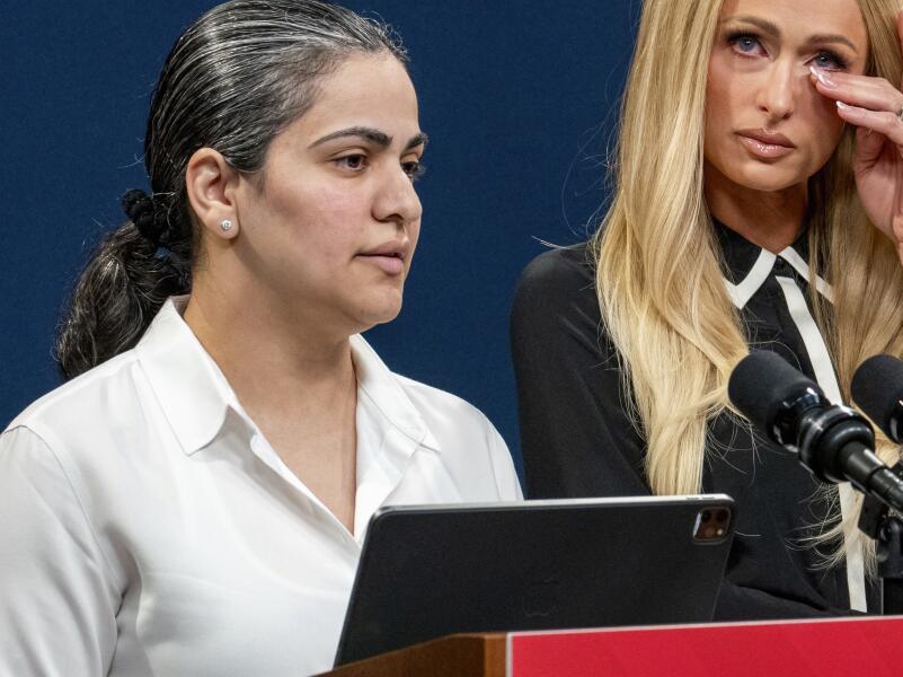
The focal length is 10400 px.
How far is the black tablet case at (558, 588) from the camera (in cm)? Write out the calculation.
Edge pixels: (353, 588), (732, 540)
True size ≈ 25.2 cm
Apparent size = √((732 - 353)² + (588 - 540)²) = 382 px
Depth = focal length · true size / apparent size = 10400 · 25.2 / 382 = 686.1 cm
